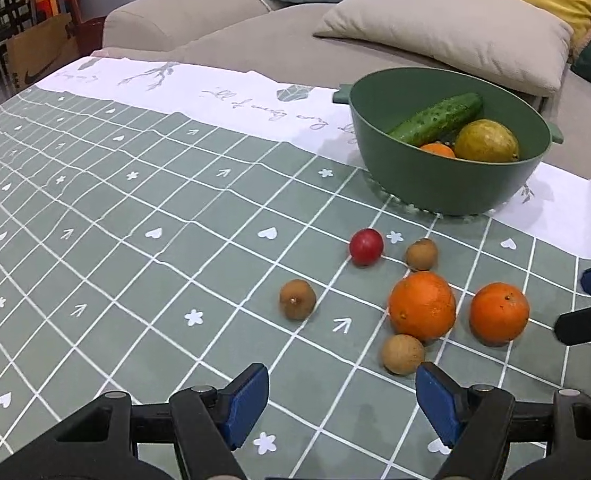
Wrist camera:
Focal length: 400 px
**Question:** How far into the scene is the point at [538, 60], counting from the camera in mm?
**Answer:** 481mm

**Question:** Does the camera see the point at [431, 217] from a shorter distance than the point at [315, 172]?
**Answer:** yes

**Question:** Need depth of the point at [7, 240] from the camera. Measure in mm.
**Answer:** 358mm

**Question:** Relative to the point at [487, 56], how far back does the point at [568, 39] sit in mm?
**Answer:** 116mm

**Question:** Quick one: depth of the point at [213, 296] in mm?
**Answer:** 294mm

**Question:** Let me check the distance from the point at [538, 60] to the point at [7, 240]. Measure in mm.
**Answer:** 750mm

